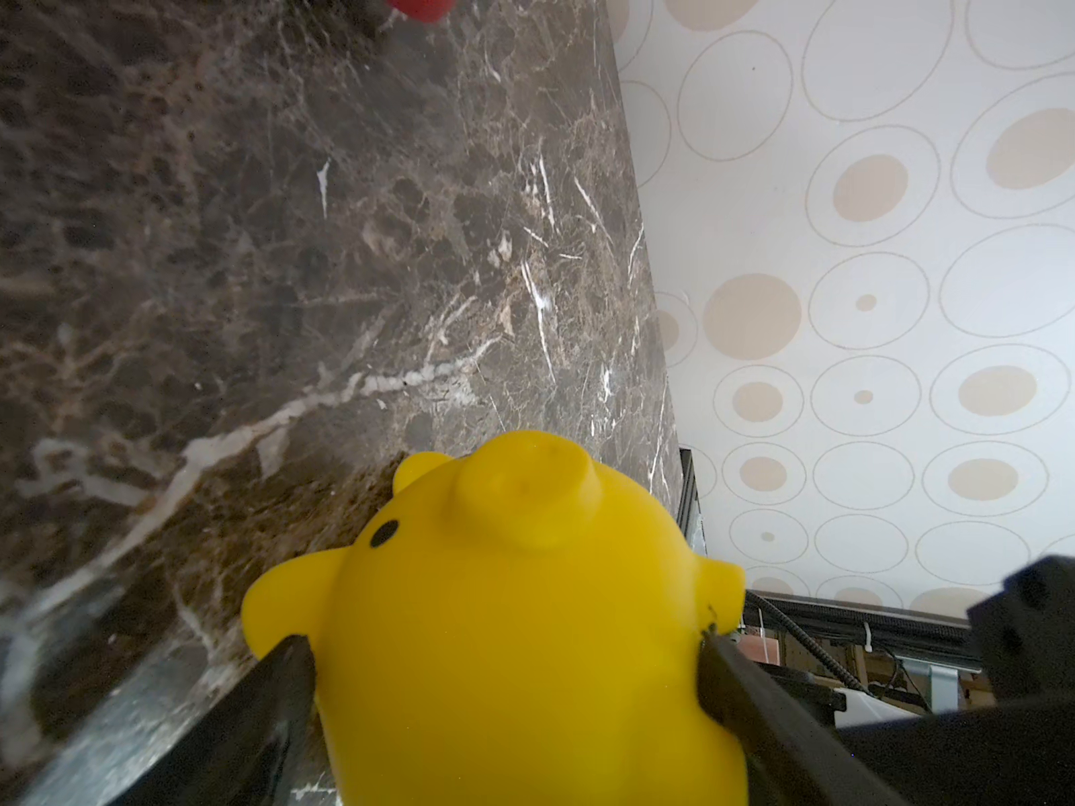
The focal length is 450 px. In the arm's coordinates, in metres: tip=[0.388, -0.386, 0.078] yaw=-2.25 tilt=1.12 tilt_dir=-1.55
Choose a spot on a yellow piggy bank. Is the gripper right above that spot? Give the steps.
Yellow piggy bank: at (506, 619)
Spot straight below the gripper: (503, 658)
Error right in the image ≈ -0.013 m
Error up in the image ≈ 0.011 m
Image right, in the arm's axes = (cos(yaw), sin(yaw)) = (cos(-2.25), sin(-2.25)) = (-0.628, -0.778)
Image up, in the arm's axes = (-sin(yaw), cos(yaw)) = (0.778, -0.628)
Move = error right × image right + error up × image up = -0.013 × (-0.628, -0.778) + 0.011 × (0.778, -0.628) = (0.017, 0.003) m
Goal = tip + move = (0.388, -0.386) + (0.017, 0.003) = (0.405, -0.383) m
Length of the move = √(0.017² + 0.003²) = 0.017 m
Lined up (within 0.02 m)? 0.017 < 0.02, so yes
